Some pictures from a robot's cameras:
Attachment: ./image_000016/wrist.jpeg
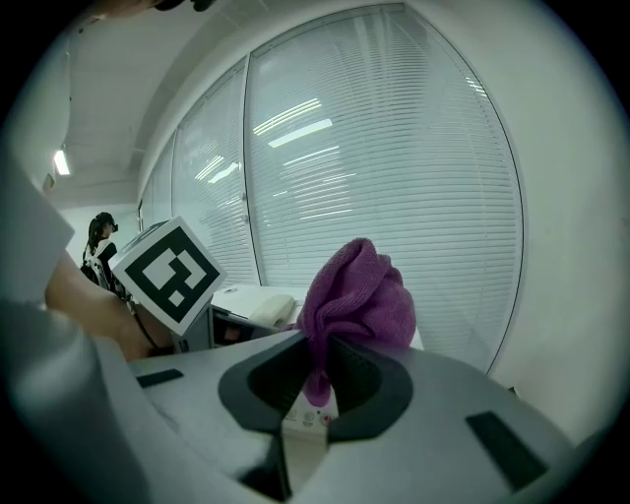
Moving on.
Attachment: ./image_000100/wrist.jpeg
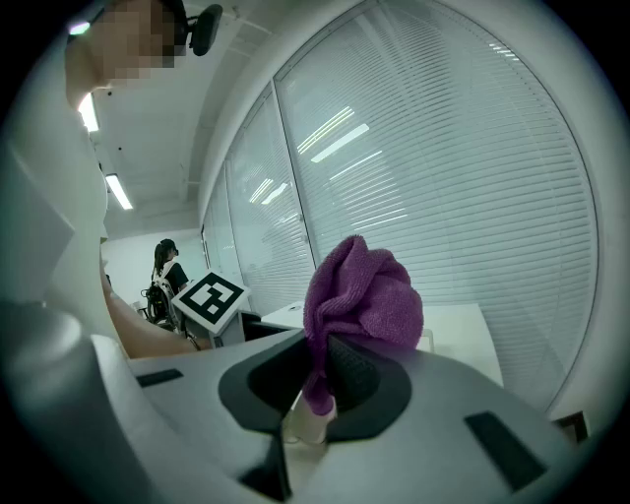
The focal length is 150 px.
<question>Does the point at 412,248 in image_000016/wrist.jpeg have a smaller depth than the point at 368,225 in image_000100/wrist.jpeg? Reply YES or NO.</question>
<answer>YES</answer>
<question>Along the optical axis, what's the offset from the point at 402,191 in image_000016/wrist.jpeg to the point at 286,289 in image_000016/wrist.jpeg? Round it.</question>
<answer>7 inches</answer>
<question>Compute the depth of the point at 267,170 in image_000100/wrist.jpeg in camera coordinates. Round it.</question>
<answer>35 inches</answer>
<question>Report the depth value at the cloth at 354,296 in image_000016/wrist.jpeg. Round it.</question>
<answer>3 inches</answer>
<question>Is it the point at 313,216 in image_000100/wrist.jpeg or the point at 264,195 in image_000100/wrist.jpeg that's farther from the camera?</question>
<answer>The point at 264,195 in image_000100/wrist.jpeg</answer>
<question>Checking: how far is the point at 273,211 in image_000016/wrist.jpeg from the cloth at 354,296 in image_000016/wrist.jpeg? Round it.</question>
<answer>24 inches</answer>
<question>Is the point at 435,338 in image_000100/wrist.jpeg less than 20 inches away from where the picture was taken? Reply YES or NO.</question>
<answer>YES</answer>
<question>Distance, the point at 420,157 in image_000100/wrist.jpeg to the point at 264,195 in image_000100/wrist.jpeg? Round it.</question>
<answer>36 inches</answer>
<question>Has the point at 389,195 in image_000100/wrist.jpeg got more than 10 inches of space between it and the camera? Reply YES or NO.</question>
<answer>YES</answer>
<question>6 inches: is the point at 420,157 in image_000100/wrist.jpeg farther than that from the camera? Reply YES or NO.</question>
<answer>YES</answer>
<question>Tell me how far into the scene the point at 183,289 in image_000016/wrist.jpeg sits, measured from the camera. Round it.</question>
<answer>3 inches</answer>
